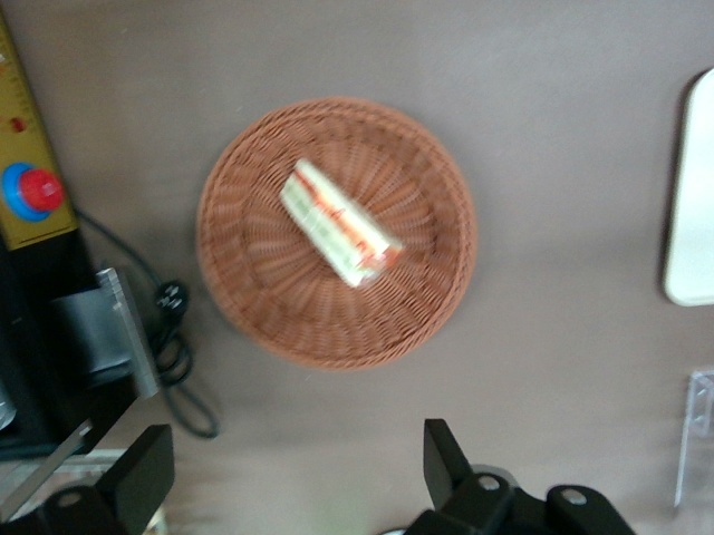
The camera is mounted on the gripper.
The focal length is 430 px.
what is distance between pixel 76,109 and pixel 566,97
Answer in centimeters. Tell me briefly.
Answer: Straight line: 54.0 cm.
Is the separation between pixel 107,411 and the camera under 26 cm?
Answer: nope
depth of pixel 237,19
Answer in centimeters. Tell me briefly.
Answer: Roughly 45.1 cm.
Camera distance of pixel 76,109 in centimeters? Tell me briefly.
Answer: 48.2 cm from the camera.
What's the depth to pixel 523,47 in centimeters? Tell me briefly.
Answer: Pixel 523,47 sits about 44.9 cm away.
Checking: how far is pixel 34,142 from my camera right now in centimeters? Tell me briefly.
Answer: Around 46.2 cm.
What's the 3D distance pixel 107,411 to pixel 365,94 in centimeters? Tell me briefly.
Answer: Looks like 45.4 cm.
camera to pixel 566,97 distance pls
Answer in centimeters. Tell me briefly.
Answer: The camera is 46.3 cm from pixel 566,97.
